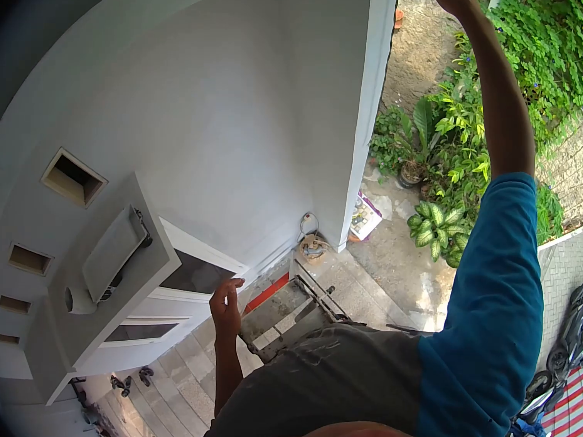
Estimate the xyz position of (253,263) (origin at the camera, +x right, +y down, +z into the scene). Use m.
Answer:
(-0.375, 0.442, 2.315)

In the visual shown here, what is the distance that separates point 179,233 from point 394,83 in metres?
2.742

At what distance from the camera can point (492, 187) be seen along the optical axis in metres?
0.240

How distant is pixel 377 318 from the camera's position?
89.45 inches

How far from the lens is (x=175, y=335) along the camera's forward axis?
7.076ft

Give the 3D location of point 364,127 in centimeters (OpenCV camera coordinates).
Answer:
(27.1, -34.3, 81.7)

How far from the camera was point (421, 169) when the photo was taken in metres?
2.443

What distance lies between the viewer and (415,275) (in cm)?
246.3

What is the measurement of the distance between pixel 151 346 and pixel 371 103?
267.5cm

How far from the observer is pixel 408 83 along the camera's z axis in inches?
85.61

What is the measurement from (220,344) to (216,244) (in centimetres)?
119.4

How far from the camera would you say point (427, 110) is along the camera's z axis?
6.580 feet

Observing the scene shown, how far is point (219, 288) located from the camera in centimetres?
48.3

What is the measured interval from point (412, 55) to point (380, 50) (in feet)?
6.725

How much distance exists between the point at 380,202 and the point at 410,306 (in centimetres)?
130.2

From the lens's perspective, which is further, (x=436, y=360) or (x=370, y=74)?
(x=370, y=74)

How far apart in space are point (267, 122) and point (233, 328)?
84.8 cm

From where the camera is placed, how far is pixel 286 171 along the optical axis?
4.609ft

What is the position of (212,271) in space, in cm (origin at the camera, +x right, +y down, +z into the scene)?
(-95.0, 62.5, 269.8)
